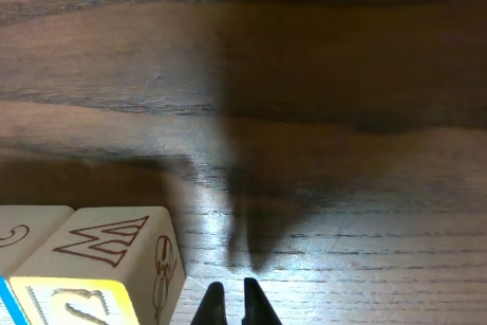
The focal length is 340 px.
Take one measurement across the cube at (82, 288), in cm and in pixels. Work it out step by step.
Physical span ≈ 4.3 cm
Endpoints: (13, 288), (181, 288)
Span in the image = 181 − 13 = 168 px
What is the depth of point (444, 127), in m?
0.07
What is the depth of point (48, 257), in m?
0.08
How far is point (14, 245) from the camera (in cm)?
8.8
